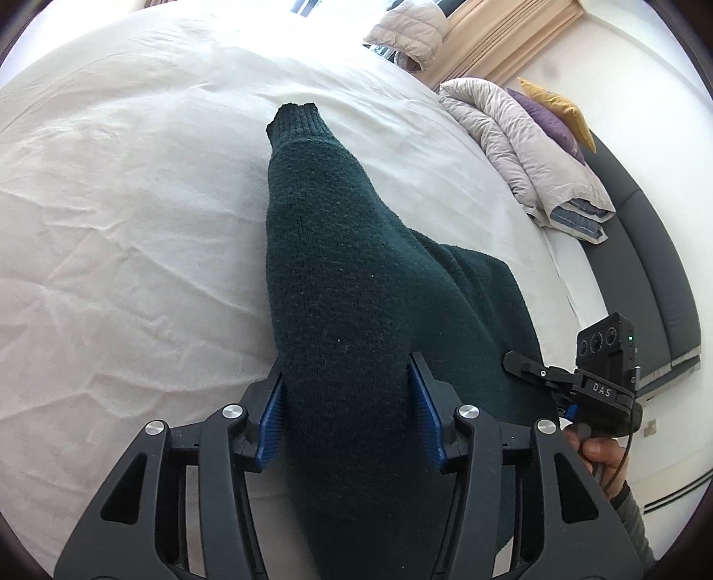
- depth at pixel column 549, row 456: 54 millimeters
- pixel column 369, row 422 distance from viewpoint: 102 millimeters
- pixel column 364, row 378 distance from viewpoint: 103 millimeters
